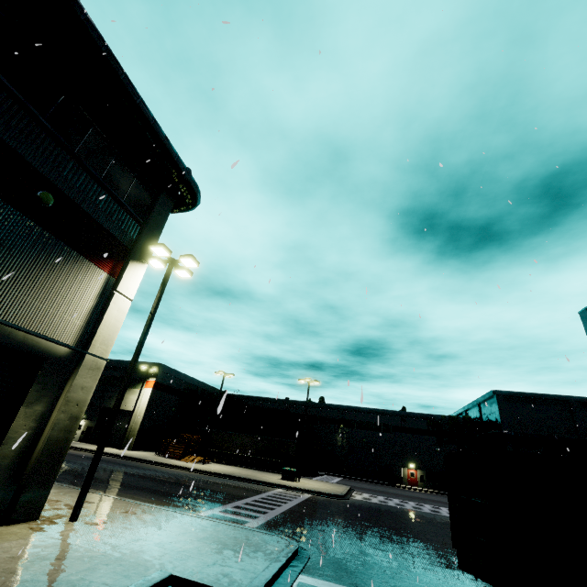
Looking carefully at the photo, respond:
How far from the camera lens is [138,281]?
12617 millimetres

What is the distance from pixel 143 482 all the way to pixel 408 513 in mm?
18967

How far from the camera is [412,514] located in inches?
859

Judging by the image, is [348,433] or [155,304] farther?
[348,433]

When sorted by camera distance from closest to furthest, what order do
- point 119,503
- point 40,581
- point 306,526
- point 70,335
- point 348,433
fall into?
point 40,581 < point 70,335 < point 119,503 < point 306,526 < point 348,433

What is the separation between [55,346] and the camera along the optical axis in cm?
952

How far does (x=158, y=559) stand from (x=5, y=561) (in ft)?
10.2

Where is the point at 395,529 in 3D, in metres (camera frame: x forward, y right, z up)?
(15.92, 5.55, -12.81)

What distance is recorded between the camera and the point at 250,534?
34.4 feet

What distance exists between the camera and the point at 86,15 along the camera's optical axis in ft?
30.0

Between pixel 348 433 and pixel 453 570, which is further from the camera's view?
pixel 348 433

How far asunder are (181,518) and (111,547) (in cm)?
393

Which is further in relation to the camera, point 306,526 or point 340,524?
point 340,524

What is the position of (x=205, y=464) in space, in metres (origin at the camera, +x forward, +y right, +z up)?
(33.06, -9.87, -19.27)

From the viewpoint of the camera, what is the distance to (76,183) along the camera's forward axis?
10188mm

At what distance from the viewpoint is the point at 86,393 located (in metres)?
10.3

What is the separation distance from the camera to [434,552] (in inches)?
498

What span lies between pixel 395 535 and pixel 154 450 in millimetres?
36312

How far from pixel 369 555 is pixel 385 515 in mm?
10336

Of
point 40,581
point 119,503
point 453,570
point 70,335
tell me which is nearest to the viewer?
point 40,581

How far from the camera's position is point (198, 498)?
53.9 ft

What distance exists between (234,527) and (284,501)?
996 centimetres

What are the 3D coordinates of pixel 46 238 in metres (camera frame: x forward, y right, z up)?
(9.25, -7.79, 1.75)
